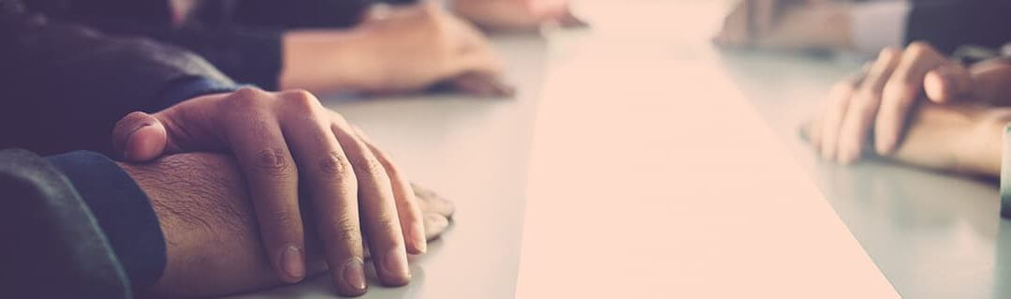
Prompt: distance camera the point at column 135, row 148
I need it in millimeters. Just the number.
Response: 869

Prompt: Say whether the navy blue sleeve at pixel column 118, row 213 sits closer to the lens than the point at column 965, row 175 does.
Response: yes

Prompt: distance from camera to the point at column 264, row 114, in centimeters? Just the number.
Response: 88.7

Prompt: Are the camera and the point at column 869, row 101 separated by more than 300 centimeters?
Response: no

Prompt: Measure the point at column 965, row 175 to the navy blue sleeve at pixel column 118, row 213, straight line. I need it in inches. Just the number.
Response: 22.3

